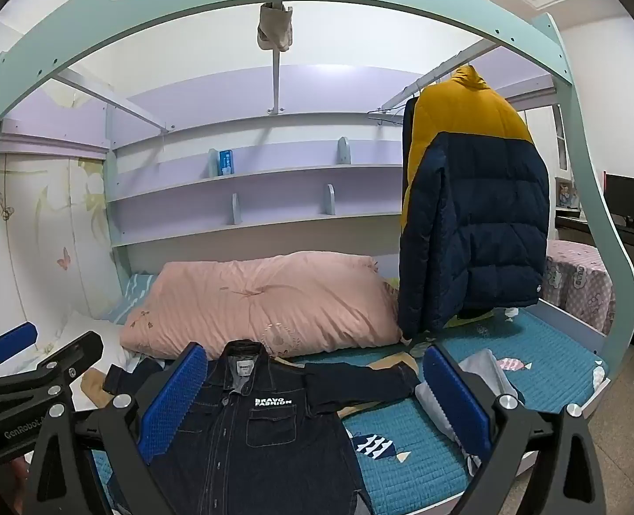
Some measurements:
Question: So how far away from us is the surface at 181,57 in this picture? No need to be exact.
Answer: roughly 1.06 meters

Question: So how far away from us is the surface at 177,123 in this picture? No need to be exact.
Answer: roughly 1.16 meters

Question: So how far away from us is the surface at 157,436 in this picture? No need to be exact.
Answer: roughly 0.07 meters

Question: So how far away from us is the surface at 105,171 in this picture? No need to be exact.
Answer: roughly 1.10 meters

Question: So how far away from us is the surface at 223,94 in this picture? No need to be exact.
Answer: roughly 1.16 meters

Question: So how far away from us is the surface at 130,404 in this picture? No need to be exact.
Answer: roughly 0.06 meters

